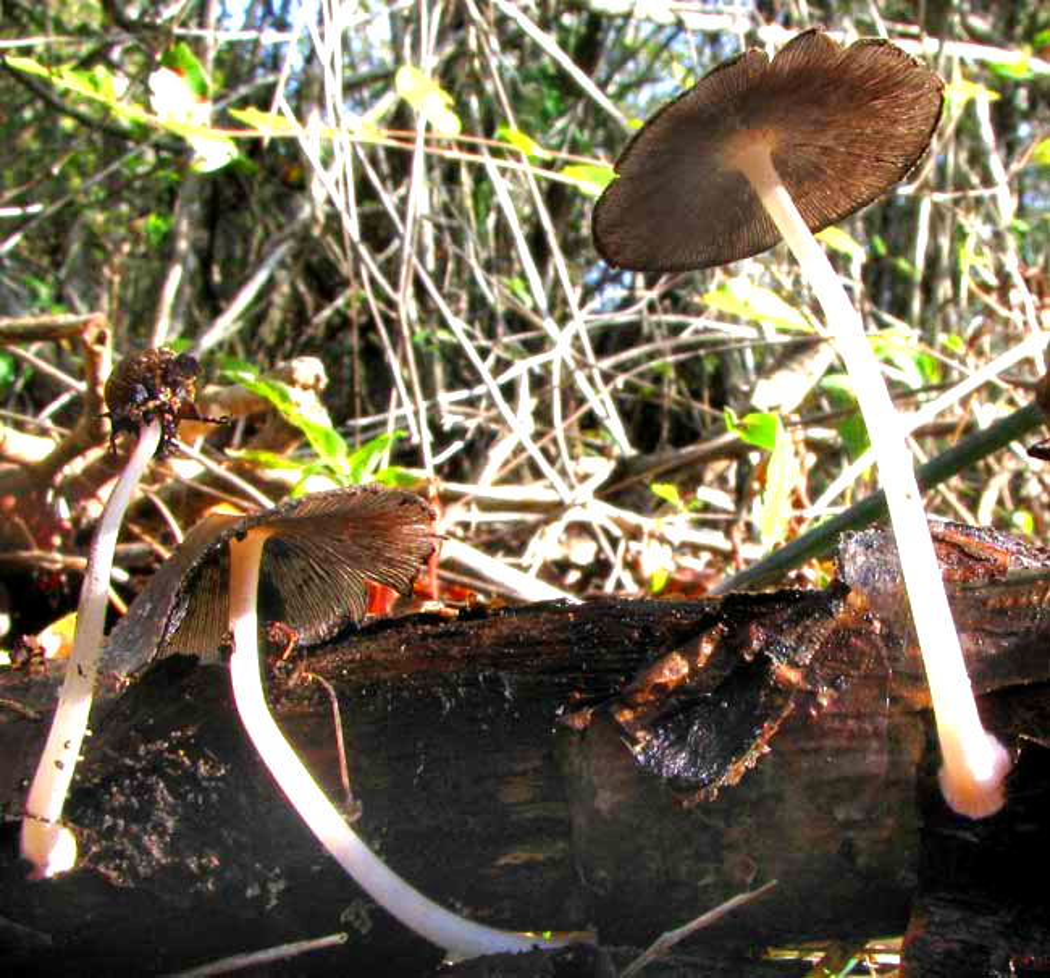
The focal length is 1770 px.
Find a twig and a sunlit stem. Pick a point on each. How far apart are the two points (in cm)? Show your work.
Twig: pixel (262, 957), depth: about 24.5 cm
Sunlit stem: pixel (905, 510), depth: about 23.9 cm
Difference across the image: about 10.8 cm
Depth difference = 24.5 - 23.9 = 0.6 cm
Distance = sqrt(difference across the image^2 + depth difference^2) = sqrt(10.8^2 + 0.6^2) = 10.8 cm
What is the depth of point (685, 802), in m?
0.238
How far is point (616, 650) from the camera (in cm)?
25.6
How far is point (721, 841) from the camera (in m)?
0.245
